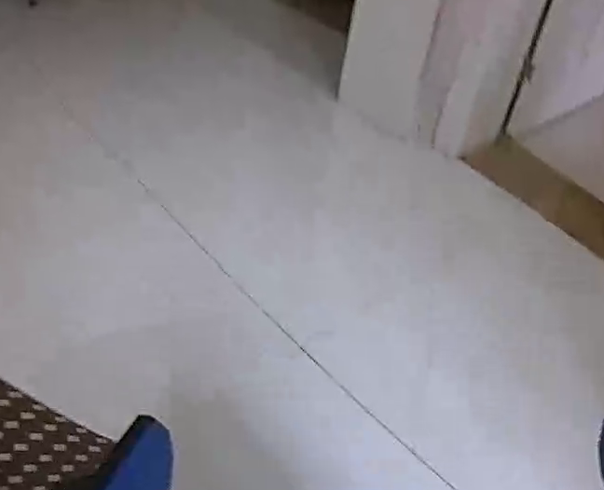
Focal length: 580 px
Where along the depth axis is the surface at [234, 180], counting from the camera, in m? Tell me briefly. Somewhere near 1.51 m.
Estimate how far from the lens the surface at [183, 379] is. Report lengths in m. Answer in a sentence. The surface at [183, 379] sits about 1.05 m away.
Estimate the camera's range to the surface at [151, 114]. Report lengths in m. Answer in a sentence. That's 1.73 m.
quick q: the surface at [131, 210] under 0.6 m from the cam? no
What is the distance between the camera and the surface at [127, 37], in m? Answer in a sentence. It's about 2.15 m away.
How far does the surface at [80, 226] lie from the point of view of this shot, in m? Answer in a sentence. It's roughly 1.32 m from the lens.
